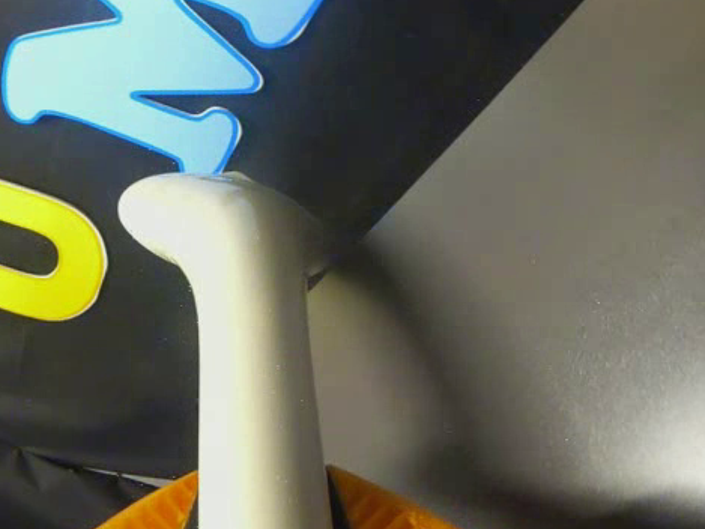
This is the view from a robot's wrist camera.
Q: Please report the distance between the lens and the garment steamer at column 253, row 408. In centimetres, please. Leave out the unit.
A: 11.0
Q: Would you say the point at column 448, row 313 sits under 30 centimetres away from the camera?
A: yep
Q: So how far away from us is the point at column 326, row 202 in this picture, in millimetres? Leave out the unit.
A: 557
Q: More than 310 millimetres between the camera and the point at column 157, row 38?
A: yep
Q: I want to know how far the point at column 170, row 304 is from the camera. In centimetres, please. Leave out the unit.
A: 65.2
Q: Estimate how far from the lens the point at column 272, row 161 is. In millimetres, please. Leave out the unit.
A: 515
